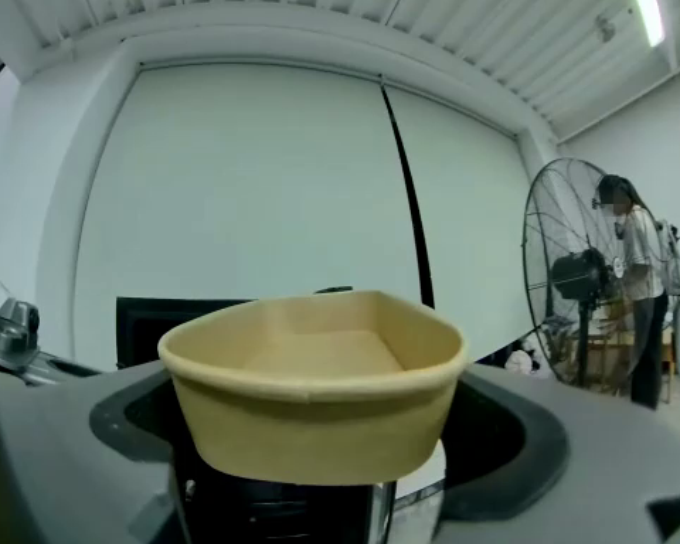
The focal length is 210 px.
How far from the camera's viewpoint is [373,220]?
1.065 meters

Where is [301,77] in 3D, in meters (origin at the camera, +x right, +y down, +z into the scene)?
(-0.220, -1.310, 1.108)

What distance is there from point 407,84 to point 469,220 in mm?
1191

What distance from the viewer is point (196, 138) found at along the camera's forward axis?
0.839 metres

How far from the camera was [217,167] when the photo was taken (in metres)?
0.854

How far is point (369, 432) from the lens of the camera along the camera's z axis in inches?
2.60

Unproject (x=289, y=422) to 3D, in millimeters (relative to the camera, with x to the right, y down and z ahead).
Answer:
(-16, 52, 63)

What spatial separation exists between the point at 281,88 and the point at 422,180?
105.6cm

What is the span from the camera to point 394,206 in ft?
3.690

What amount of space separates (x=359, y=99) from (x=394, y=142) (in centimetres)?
39.9

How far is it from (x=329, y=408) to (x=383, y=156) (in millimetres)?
1342

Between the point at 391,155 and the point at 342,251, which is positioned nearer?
the point at 342,251

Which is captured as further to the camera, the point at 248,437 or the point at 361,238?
the point at 361,238

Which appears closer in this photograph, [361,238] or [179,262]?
[179,262]

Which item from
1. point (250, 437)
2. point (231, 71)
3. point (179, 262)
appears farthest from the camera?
point (231, 71)

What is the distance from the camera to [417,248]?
111.5 cm

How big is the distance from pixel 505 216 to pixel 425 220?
932 millimetres

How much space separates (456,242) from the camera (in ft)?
4.034

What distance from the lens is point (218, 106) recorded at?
0.902 meters

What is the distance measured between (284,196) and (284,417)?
98.9cm

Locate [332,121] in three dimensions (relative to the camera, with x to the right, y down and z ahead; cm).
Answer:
(-2.4, -88.9, 110.2)

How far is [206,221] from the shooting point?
2.645ft

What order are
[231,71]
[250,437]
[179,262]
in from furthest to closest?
[231,71] > [179,262] > [250,437]
